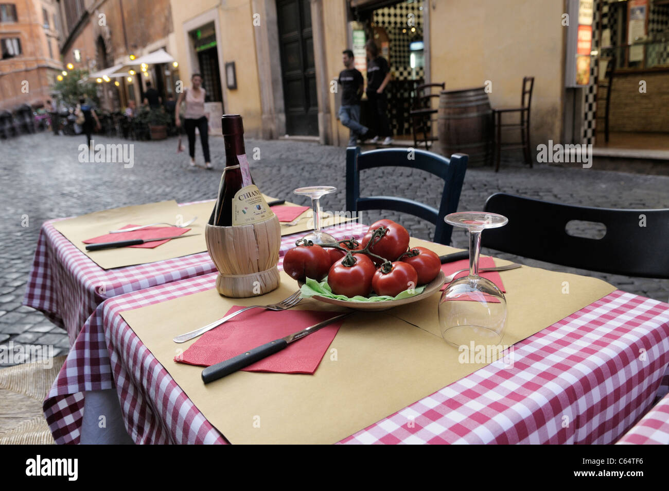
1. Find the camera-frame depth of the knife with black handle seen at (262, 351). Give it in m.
0.919
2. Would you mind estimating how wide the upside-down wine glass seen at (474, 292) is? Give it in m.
0.078
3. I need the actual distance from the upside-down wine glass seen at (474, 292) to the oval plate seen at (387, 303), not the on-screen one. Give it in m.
0.114
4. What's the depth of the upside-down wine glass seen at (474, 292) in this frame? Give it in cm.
93.5
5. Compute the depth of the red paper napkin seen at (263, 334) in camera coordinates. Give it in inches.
38.9
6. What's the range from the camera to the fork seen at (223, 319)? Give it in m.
1.034
